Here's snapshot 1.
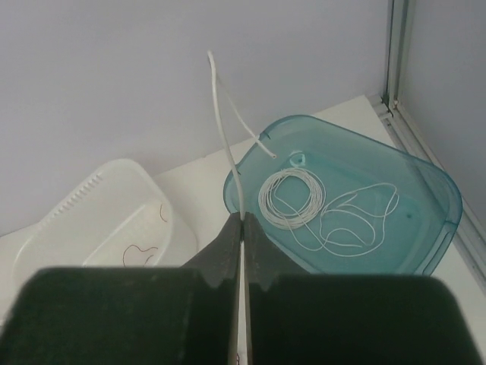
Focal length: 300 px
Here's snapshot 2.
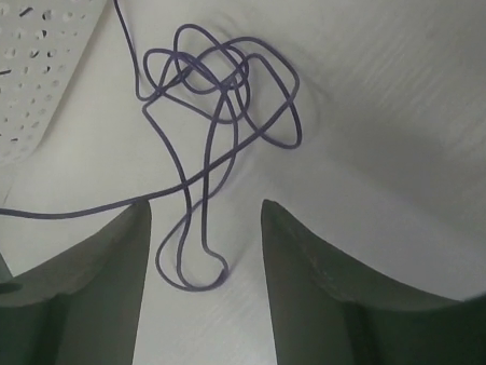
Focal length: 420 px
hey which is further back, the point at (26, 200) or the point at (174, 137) The point at (26, 200)
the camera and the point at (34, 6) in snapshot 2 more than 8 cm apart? Yes
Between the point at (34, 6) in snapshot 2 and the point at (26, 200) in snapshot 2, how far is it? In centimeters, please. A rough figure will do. 17 cm
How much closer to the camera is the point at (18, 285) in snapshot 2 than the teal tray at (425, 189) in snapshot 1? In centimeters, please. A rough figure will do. 42 cm
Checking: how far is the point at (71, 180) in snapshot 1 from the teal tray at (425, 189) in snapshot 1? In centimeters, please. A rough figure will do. 76 cm
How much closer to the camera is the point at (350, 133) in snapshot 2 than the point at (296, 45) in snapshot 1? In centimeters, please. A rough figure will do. 37 cm
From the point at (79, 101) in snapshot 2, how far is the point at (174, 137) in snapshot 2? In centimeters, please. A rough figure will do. 8 cm
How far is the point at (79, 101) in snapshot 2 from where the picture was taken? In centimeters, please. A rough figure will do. 26 cm
